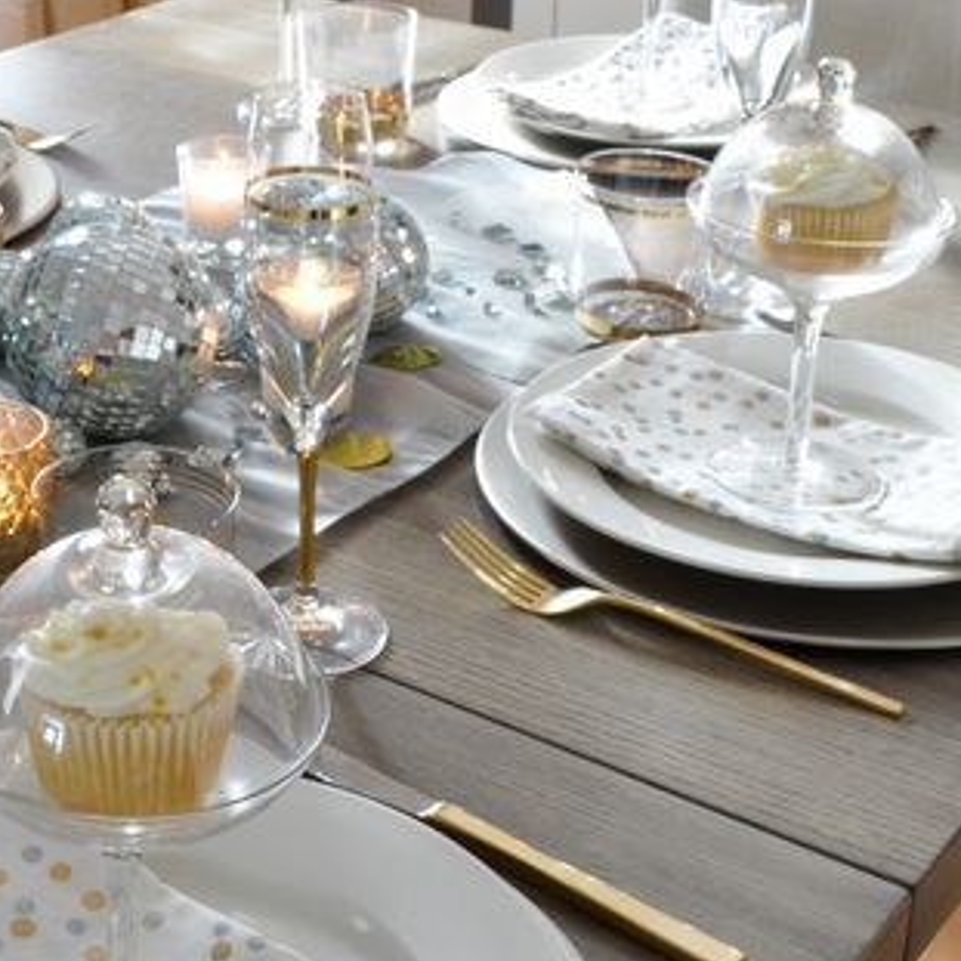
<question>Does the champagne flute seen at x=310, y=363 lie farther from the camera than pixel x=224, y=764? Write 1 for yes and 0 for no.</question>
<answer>1</answer>
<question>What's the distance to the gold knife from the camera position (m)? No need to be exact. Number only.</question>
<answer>1.3</answer>
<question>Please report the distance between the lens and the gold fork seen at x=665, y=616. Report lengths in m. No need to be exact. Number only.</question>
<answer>1.5</answer>
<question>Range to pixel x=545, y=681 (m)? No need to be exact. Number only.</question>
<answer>1.5</answer>
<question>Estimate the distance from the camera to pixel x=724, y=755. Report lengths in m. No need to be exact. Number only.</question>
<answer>1.4</answer>
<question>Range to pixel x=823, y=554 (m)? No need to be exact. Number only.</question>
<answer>1.5</answer>
